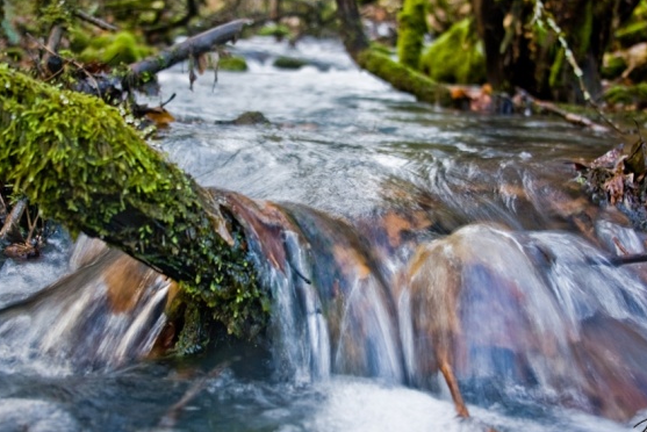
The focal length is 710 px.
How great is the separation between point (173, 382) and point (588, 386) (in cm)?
148

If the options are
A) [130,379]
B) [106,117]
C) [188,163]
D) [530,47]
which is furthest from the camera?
[530,47]

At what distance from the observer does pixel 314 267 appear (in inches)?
110

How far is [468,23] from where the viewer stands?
355 inches

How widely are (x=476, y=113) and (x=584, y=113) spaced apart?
103cm

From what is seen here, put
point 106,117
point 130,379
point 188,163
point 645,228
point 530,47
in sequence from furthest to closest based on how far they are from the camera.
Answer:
point 530,47, point 188,163, point 645,228, point 130,379, point 106,117

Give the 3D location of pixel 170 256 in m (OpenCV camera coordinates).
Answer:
(-0.47, 0.12, 2.16)

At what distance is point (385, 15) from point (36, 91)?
15.0m

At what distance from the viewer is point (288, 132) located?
545cm

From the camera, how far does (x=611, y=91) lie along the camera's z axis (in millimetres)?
8034

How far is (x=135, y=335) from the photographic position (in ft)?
8.82

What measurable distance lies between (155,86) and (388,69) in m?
3.99

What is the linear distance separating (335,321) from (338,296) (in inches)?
4.2

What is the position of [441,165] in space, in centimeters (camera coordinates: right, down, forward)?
(74, -32, 447)

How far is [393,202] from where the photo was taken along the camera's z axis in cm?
356

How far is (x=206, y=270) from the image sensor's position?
2.24m

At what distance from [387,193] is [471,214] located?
0.45 metres

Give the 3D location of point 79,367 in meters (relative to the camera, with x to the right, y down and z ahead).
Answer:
(-0.89, 0.55, 2.60)

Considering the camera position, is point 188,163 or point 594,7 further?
point 594,7

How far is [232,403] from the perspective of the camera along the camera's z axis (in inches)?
95.0

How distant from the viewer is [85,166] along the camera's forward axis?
6.17ft

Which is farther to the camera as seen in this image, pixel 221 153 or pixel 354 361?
pixel 221 153

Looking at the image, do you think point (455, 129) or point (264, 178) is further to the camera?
point (455, 129)
